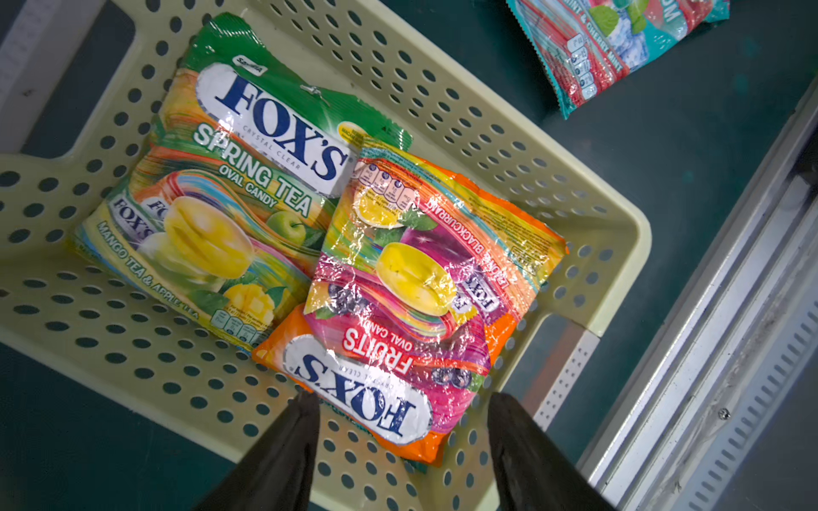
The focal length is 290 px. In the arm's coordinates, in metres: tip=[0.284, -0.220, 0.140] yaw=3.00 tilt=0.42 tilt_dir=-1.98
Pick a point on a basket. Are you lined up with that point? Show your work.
Basket: pixel (75, 318)
Going straight down, the gripper lands at: (390, 330)
Error right in the picture ≈ -0.162 m
Error up in the picture ≈ 0.013 m
Picture right, in the arm's axes = (cos(yaw), sin(yaw)) = (cos(3.00), sin(3.00)) = (-0.990, 0.141)
Picture up, in the arm's axes = (-sin(yaw), cos(yaw)) = (-0.141, -0.990)
Move = error right × picture right + error up × picture up = -0.162 × (-0.990, 0.141) + 0.013 × (-0.141, -0.990) = (0.159, -0.036) m
Target = tip + move = (0.284, -0.220) + (0.159, -0.036) = (0.443, -0.256) m
Length of the move = √(0.159² + (-0.036)²) = 0.163 m
Lined up (within 0.02 m)? 0.163 ≥ 0.02, so no
